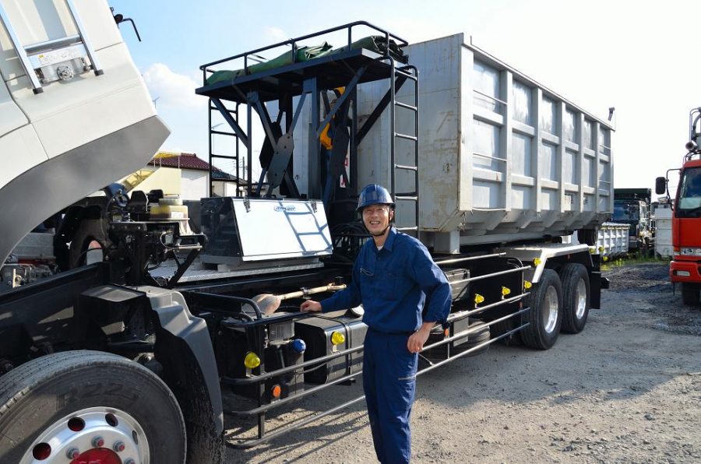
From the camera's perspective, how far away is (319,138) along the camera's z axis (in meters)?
4.54

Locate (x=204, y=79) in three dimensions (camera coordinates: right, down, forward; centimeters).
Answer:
(-137, -143, 511)

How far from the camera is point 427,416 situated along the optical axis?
4.48 metres

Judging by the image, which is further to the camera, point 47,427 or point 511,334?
point 511,334

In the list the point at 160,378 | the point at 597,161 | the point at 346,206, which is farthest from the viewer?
the point at 597,161

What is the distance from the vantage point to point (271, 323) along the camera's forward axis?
10.2 ft

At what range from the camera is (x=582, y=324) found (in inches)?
301

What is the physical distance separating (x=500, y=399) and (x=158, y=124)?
3.80m

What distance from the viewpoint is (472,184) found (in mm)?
5289

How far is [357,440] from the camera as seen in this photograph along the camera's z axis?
3969 mm

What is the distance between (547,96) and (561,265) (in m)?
2.27

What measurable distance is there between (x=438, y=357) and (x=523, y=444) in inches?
42.9

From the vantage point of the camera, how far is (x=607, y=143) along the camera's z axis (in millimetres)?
9164

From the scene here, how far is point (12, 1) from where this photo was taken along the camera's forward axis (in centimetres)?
207

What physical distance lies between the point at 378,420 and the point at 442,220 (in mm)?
2369

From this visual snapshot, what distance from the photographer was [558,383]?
5289 mm

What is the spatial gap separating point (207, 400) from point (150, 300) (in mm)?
576

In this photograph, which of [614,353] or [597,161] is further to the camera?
[597,161]

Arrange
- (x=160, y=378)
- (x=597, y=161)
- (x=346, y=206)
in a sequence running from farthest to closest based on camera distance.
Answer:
(x=597, y=161), (x=346, y=206), (x=160, y=378)

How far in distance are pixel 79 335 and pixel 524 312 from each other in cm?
479

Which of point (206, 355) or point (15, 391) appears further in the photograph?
point (206, 355)

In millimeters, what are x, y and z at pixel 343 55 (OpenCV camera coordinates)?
(-56, -1347, 4160)

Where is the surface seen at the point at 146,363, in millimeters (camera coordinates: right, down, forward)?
(-1063, 682, 2834)
